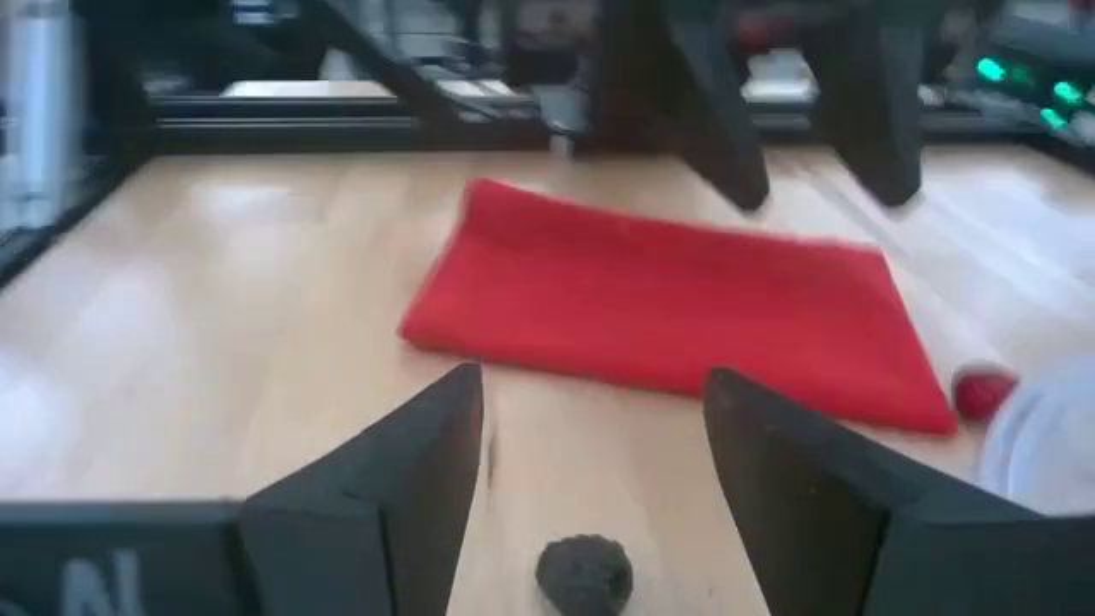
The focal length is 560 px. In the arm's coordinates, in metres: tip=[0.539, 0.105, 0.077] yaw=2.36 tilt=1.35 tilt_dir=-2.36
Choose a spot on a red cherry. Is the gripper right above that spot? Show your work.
Red cherry: at (982, 384)
Going straight down, the gripper lands at: (584, 605)
Error right in the image ~ 0.164 m
Error up in the image ~ 0.086 m
Image right, in the arm's axes = (cos(yaw), sin(yaw)) = (cos(2.36), sin(2.36)) = (-0.710, 0.704)
Image up, in the arm's axes = (-sin(yaw), cos(yaw)) = (-0.704, -0.710)
Move = error right * image right + error up * image up = 0.164 * (-0.710, 0.704) + 0.086 * (-0.704, -0.710) = (-0.177, 0.054) m
Target = tip + move = (0.539, 0.105) + (-0.177, 0.054) = (0.362, 0.159) m
Distance to move = sqrt((-0.177)**2 + 0.054**2) = 0.185 m
Lined up (within 0.02 m)? 0.185 >= 0.02, so no
